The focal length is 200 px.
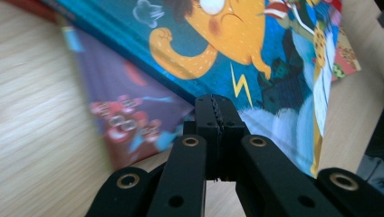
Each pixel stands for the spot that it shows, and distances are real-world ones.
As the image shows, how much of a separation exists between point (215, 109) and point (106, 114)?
0.050m

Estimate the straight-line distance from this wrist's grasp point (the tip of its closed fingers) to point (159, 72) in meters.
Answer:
0.037

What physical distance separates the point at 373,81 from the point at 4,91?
0.381 meters

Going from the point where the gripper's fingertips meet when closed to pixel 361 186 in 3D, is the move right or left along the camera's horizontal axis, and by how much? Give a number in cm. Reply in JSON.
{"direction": "right", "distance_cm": 3.7}

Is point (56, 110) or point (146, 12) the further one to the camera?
point (146, 12)

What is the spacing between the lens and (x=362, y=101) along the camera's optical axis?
0.240 m

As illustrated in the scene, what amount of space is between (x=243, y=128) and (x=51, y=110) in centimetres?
9.4

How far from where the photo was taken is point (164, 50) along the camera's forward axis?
121mm

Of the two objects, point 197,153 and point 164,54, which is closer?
point 197,153

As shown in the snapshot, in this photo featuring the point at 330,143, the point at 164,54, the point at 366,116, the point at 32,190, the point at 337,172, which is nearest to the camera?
the point at 337,172

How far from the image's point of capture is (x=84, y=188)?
0.318ft

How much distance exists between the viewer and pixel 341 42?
0.214m

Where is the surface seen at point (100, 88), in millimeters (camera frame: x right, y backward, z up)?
(-43, -93, 9)

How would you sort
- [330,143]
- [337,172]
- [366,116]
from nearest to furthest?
[337,172] < [330,143] < [366,116]

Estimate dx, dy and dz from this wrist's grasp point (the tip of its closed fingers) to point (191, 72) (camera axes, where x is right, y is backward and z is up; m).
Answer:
(-0.010, -0.003, 0.023)

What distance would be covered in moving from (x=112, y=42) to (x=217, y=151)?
0.078 metres

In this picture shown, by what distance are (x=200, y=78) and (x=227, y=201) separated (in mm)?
82

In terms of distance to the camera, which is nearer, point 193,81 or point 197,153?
point 197,153

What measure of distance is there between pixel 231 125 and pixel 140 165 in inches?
2.11

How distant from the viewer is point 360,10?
0.307 meters

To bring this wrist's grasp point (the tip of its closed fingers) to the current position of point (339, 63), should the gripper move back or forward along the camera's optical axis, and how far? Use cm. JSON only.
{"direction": "forward", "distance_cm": 9.1}

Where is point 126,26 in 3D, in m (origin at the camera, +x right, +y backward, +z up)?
(-0.038, -0.112, 0.047)

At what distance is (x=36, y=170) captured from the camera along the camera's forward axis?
91 millimetres

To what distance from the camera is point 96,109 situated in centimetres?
8.9

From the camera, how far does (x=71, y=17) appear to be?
98 millimetres

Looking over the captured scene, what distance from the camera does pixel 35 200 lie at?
0.288 ft

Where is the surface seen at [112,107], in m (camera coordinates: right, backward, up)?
(-0.037, -0.092, 0.001)
